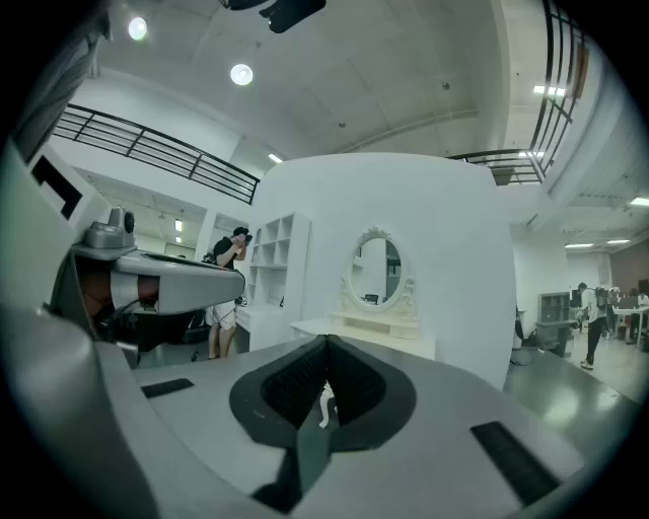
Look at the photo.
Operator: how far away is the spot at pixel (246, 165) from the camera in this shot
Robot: 352 cm.
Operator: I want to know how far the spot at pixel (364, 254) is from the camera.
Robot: 128 cm.
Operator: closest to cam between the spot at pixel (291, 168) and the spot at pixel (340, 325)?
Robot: The spot at pixel (340, 325).
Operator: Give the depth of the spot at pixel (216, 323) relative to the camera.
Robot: 137 cm.
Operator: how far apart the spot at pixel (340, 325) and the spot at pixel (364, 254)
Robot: 61 cm.
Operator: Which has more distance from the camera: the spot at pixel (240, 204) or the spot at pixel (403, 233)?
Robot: The spot at pixel (240, 204).
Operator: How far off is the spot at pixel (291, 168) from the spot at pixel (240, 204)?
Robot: 154 cm.
